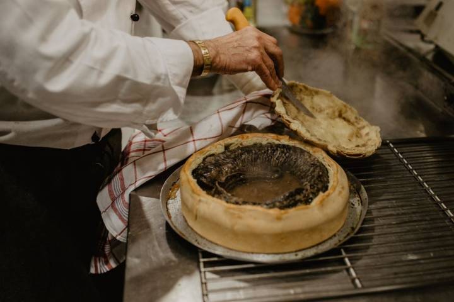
The golden pie crust at pixel (x=259, y=218) vs the knife at pixel (x=285, y=88), which is nearer the lens?
the golden pie crust
How wide does the golden pie crust at pixel (x=259, y=218) measure? (Unit: inches) Round it.
9 in
Going by actual dimensions, which is the bigger object here, the metal serving platter at pixel (x=258, y=257) or the round pie at pixel (x=263, y=194)?
the metal serving platter
what is distance of the pastry lid at pixel (x=328, y=123) to the camera
(Unit: inches) Round it.
45 in
